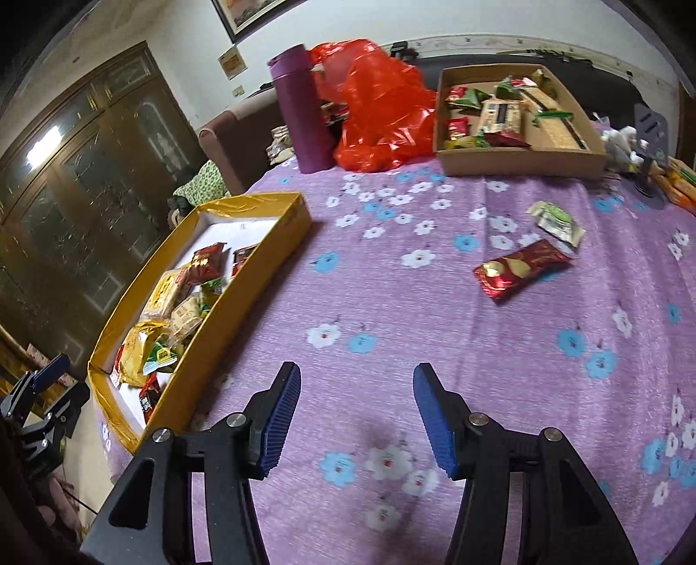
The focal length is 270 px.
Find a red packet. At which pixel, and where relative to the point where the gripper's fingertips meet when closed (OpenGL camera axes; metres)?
(520, 270), offset (0.119, 0.057, -0.038)

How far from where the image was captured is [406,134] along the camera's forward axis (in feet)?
1.012

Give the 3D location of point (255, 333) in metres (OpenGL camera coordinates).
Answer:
(-0.088, -0.031, -0.226)

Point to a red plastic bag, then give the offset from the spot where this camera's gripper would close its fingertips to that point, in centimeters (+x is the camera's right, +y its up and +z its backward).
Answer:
(379, 108), offset (3.2, 29.4, -16.6)

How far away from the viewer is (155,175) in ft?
7.091

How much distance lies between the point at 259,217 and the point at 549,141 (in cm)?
38.9

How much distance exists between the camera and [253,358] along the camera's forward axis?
20.9 centimetres

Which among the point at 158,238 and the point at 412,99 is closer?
the point at 412,99

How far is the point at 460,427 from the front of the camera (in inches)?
2.81

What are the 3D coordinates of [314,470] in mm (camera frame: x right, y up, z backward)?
(-25, -106, -139)

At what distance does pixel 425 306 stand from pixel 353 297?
5.9 cm

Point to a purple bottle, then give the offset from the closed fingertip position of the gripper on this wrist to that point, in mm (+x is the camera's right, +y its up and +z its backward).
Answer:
(302, 108), offset (-79, 323, -195)

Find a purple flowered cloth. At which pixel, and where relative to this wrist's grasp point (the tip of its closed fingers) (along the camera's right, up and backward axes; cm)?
(391, 312), offset (2.6, 2.6, -6.7)

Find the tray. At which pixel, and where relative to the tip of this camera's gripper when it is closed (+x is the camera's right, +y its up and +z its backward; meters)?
(256, 278), offset (-0.092, 0.056, -0.109)

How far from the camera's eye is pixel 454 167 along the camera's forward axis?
0.261 metres

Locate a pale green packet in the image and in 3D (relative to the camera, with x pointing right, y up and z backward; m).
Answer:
(557, 221), at (0.176, 0.067, -0.177)

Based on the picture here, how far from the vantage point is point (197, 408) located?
0.627ft

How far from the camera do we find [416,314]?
0.189 metres

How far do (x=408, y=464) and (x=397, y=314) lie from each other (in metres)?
0.105

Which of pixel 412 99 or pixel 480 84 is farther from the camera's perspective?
pixel 480 84

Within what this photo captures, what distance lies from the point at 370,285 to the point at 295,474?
154 millimetres

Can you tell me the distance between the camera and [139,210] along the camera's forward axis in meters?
2.135

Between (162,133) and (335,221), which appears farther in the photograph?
(162,133)
